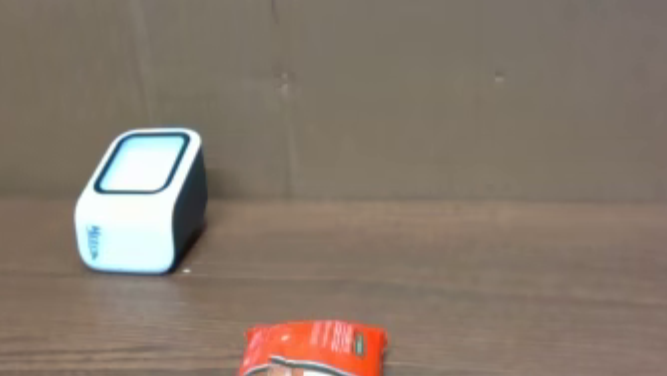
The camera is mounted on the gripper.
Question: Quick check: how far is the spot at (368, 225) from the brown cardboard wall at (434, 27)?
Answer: 18 centimeters

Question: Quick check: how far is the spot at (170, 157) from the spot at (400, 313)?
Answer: 24 centimeters

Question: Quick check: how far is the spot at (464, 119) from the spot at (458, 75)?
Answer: 4 centimeters

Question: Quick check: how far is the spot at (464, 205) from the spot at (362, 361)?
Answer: 28 centimeters

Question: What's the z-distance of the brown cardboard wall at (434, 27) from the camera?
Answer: 57 centimeters

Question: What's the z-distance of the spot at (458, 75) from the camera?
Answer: 58 centimeters

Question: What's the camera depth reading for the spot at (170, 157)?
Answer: 55 centimeters

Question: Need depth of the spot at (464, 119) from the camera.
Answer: 59 centimeters

